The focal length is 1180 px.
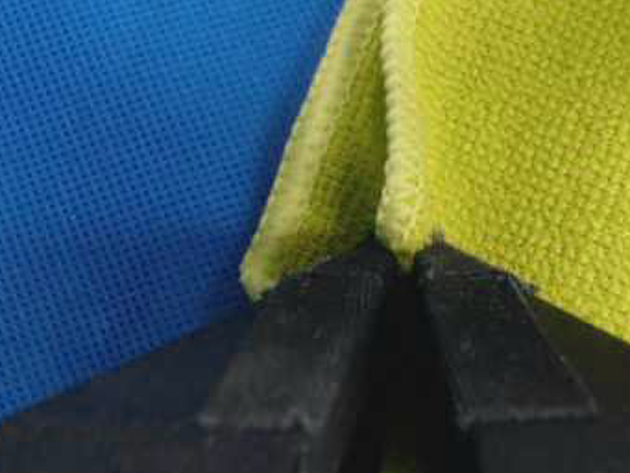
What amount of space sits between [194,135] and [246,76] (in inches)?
0.46

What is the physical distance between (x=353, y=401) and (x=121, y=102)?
76mm

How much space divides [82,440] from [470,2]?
102 mm

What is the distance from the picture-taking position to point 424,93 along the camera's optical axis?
0.541ft

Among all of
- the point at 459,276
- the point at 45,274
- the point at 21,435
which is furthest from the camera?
the point at 45,274

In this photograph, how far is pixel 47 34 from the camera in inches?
7.07

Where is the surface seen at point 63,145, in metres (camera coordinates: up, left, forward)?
(0.013, 0.037, 0.174)

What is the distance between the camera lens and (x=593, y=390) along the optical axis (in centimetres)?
10.0

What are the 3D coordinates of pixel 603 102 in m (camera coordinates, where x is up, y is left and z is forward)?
(0.019, -0.041, 0.165)

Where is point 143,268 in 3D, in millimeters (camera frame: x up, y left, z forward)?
(-5, 24, 168)

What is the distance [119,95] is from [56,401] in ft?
0.279

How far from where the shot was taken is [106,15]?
18.0cm

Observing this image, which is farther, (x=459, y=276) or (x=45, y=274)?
(x=45, y=274)

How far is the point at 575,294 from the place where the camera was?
0.157 m

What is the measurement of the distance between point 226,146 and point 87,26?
29mm

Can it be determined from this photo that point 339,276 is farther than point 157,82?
No

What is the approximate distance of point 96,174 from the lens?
173 mm

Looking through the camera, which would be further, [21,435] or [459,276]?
[459,276]

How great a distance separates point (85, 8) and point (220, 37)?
21mm

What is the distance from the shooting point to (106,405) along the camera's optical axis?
98 millimetres

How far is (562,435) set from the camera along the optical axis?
9.2cm

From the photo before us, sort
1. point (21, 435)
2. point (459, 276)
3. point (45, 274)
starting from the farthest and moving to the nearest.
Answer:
point (45, 274) > point (459, 276) > point (21, 435)

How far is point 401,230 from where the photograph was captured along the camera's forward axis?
0.146 meters
